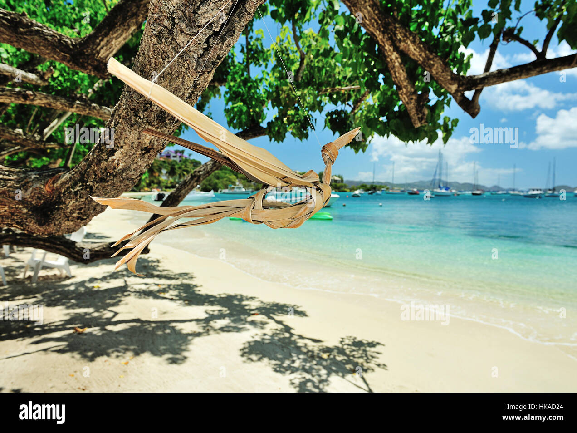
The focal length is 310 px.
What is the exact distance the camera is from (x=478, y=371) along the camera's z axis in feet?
14.5

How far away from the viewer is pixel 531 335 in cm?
582

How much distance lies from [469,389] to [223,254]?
379 inches

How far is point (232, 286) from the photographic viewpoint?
25.4ft

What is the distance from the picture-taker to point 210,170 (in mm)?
4225

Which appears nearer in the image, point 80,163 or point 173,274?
point 80,163

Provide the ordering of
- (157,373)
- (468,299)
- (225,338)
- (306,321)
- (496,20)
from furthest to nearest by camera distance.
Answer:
(468,299), (306,321), (225,338), (157,373), (496,20)

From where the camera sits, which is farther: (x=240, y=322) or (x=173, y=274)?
(x=173, y=274)

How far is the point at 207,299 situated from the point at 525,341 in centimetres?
615

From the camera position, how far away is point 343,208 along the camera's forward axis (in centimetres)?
4901

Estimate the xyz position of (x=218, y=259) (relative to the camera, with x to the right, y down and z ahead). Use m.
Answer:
(-2.57, 1.59, 11.33)

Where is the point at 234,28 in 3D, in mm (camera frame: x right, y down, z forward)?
(-236, -819, 1332)

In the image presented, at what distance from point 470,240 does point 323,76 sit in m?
18.3

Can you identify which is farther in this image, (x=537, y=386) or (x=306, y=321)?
(x=306, y=321)

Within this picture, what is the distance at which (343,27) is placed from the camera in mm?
2986

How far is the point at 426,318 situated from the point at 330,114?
4507 mm

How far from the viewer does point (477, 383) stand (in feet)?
13.5

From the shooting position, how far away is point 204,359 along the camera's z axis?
3998 mm

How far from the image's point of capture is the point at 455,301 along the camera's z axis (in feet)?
25.4

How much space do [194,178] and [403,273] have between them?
8556mm

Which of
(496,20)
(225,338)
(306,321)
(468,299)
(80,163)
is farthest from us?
(468,299)

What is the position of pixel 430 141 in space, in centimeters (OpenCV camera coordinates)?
(146, -77, 313)
